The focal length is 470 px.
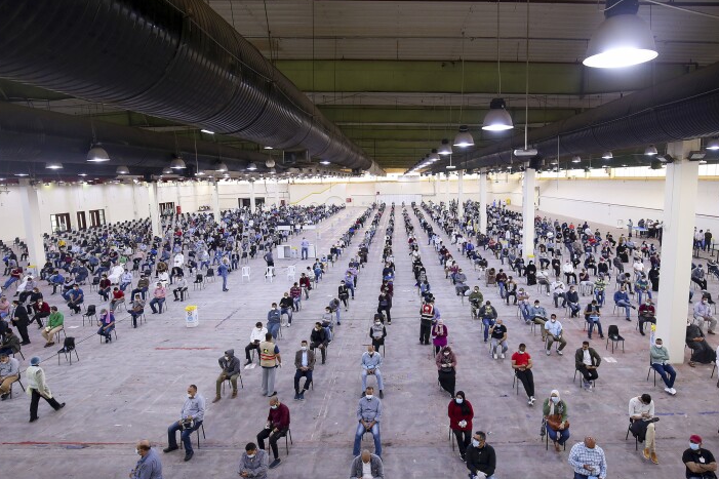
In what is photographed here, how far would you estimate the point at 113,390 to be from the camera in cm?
1042

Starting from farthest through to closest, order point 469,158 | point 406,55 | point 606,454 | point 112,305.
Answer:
point 469,158 > point 112,305 > point 406,55 > point 606,454

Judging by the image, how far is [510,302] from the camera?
17.2 metres

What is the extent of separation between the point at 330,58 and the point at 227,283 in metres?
14.1

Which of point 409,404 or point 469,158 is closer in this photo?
point 409,404

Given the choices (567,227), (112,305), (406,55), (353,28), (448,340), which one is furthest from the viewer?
(567,227)

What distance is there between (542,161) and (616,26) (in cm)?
1636

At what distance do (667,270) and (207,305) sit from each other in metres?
15.1

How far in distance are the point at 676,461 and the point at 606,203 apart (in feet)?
140

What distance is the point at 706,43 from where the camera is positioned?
8.80 meters

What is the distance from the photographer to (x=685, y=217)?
10520mm

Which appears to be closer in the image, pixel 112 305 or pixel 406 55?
pixel 406 55

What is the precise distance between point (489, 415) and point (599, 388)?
279 cm

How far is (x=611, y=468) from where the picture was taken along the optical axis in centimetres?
684

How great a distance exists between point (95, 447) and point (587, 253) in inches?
979

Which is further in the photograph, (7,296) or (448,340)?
(7,296)

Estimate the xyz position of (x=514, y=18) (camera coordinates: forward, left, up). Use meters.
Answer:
(7.92, -2.69, 3.81)

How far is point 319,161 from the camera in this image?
17.6m

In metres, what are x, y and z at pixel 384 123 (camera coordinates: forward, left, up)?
(16.64, -0.91, 4.14)

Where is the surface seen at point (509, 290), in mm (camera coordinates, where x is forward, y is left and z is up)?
(17019, -5587, -1909)

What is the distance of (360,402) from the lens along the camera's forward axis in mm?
7369

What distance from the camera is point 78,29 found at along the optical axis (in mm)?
3028

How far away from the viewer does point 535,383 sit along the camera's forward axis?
32.6ft
